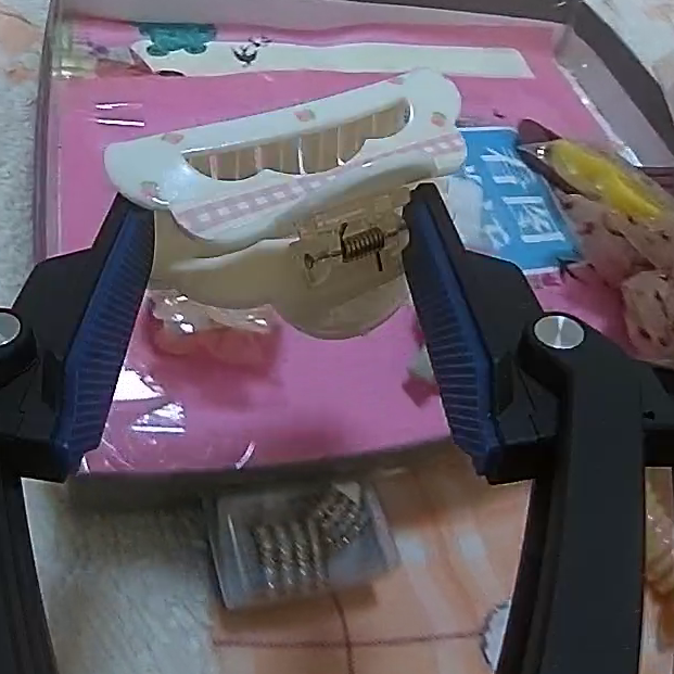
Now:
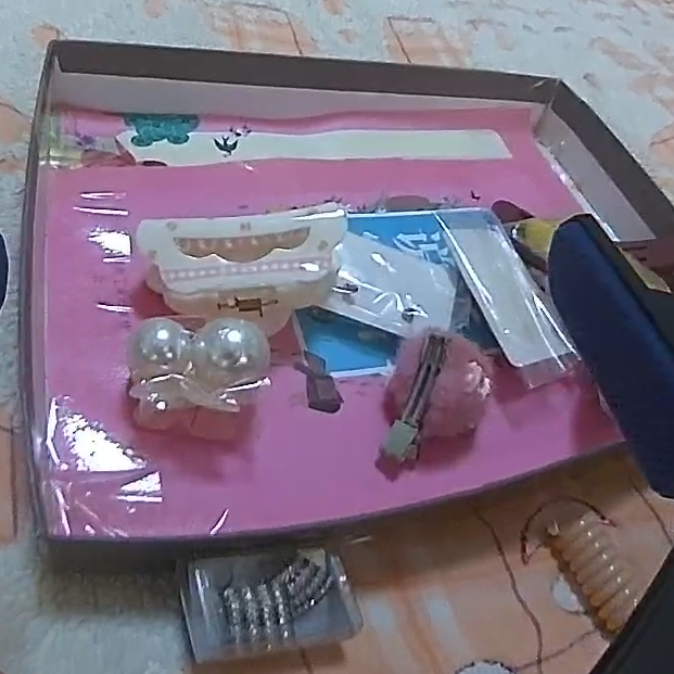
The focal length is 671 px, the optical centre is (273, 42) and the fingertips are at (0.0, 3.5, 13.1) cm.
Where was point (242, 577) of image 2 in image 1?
[273, 514]
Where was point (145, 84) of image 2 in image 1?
out of view
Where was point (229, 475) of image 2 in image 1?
[256, 404]
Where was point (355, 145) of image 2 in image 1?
[376, 59]
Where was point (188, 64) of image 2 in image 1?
out of view
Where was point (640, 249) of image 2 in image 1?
[665, 175]
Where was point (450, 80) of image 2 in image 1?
out of view
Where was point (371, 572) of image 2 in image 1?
[405, 507]
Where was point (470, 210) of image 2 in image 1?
[494, 128]
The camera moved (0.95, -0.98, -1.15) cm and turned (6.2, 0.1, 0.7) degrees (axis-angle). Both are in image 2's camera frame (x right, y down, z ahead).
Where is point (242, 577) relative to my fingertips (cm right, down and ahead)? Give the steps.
Same point in image 1: (273, 514)
Lens distortion: too large to triangulate
Depth by eye ≈ 12.9 cm
Right of the camera ≈ -0.8 cm
Down from the camera ≈ 13.5 cm
From the fingertips = (right, down, depth) - fingertips = (-0.8, 13.5, 12.9) - (0.0, 3.5, 13.1) = (-0.8, 10.0, -0.2) cm
Between the fingers? no
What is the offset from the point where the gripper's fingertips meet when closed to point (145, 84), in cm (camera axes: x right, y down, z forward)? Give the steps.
Same point in image 1: out of view, so can't triangulate
Depth by eye ≈ 32.3 cm
Right of the camera = (x - centre x) × depth / focal length = (145 - 273) × 32.3 / 671 = -6.2 cm
Down from the camera = (y - centre y) × depth / focal length = (84 - 42) × 32.3 / 671 = 2.0 cm
From the fingertips = (right, down, depth) - fingertips = (-6.2, 2.0, 32.3) - (0.0, 3.5, 13.1) = (-6.2, -1.5, 19.2) cm
Between the fingers? no
